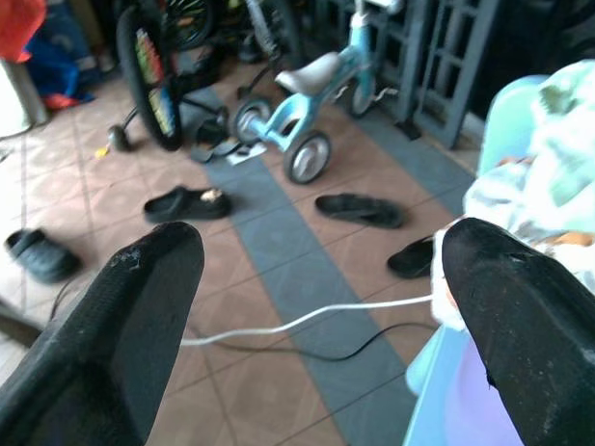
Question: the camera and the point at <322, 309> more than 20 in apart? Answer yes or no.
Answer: yes

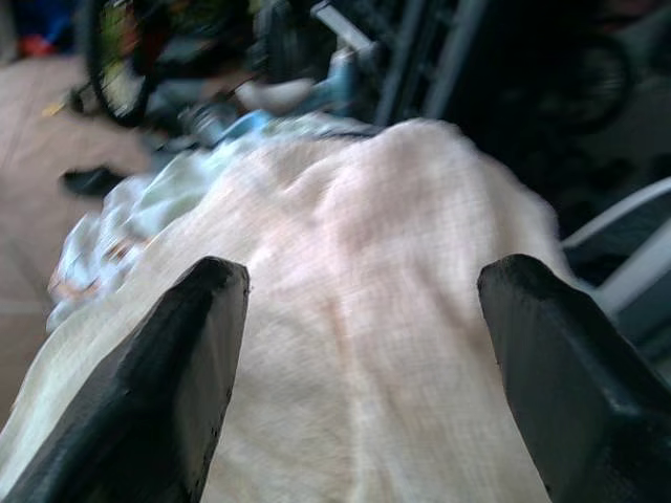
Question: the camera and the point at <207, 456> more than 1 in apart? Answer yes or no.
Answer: yes

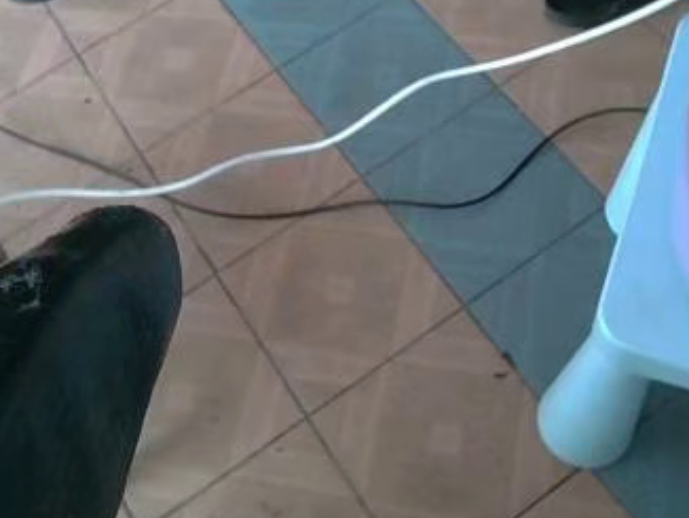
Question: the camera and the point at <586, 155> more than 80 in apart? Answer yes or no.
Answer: no

